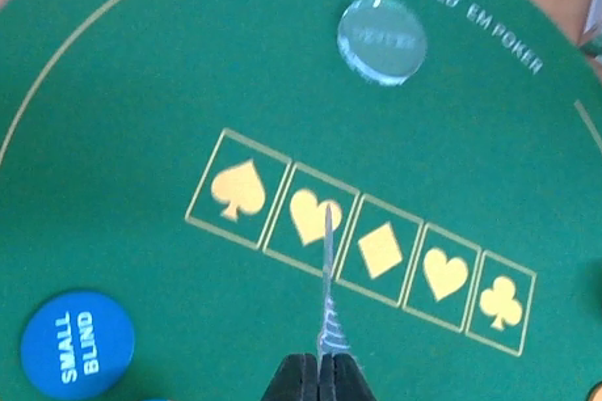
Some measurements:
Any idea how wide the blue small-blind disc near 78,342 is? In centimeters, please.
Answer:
4.9 centimeters
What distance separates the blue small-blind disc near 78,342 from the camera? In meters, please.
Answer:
0.237 meters
